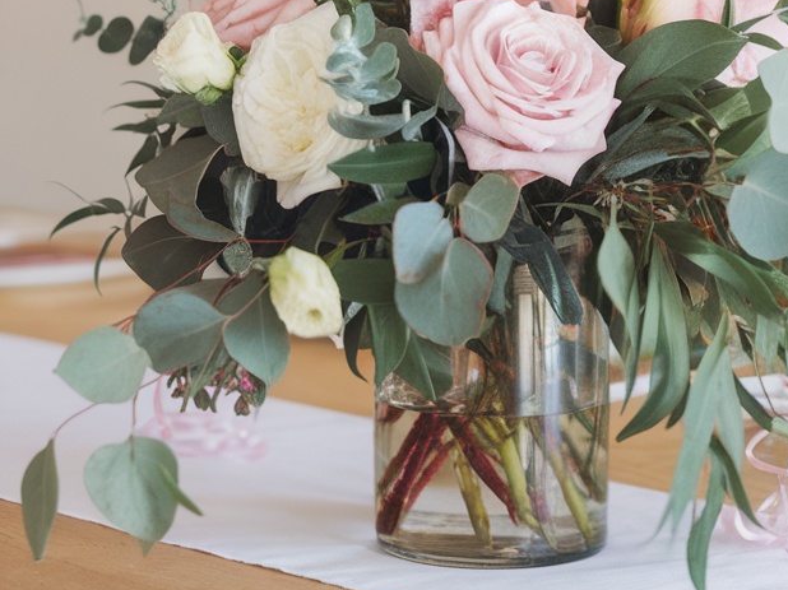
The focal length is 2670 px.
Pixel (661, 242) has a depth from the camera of 1144 mm.
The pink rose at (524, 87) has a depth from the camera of 1123 mm.
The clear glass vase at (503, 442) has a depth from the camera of 1170 mm.
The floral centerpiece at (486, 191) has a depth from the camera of 1091 mm.
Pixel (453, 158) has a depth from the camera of 1127 mm.
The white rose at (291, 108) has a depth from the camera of 1128 mm.
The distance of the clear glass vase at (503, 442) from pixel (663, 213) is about 123 mm.
